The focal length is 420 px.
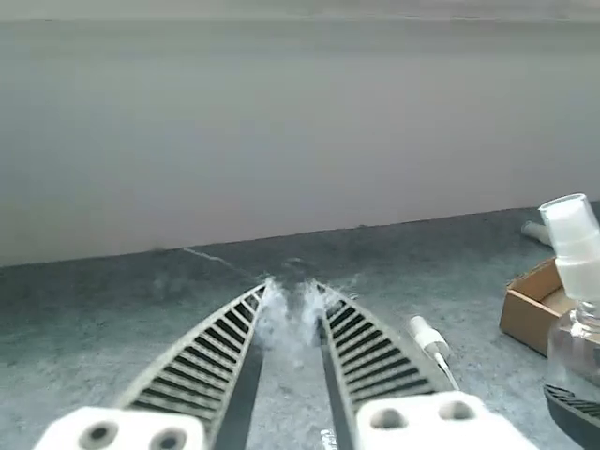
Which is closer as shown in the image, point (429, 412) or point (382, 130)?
point (429, 412)

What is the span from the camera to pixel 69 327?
373 millimetres

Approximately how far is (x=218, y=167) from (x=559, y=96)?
42.4cm

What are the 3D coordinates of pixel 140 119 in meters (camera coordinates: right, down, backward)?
(-0.161, -0.105, -0.427)

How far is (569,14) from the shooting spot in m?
0.456

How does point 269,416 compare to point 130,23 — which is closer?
point 269,416

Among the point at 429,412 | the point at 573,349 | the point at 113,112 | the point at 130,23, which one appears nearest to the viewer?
the point at 429,412

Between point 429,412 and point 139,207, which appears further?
point 139,207

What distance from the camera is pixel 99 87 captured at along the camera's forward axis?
0.406 m

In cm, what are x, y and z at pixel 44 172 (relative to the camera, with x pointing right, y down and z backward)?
(-25.9, -5.3, -43.0)

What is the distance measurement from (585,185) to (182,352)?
0.659m

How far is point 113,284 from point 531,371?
384 mm

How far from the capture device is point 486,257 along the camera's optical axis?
46.9cm

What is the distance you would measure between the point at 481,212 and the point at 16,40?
0.556 meters

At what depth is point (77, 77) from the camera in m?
0.398

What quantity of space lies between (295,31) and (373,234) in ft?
0.805

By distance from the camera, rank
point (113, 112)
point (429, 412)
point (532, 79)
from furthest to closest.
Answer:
1. point (532, 79)
2. point (113, 112)
3. point (429, 412)

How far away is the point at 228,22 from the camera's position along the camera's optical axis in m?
0.401

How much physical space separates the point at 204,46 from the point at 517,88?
0.365 m

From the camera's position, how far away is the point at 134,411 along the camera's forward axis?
81 mm

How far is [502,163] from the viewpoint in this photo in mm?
548

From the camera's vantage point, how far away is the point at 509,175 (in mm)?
559

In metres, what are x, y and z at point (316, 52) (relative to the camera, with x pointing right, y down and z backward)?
(0.017, -0.176, -0.435)
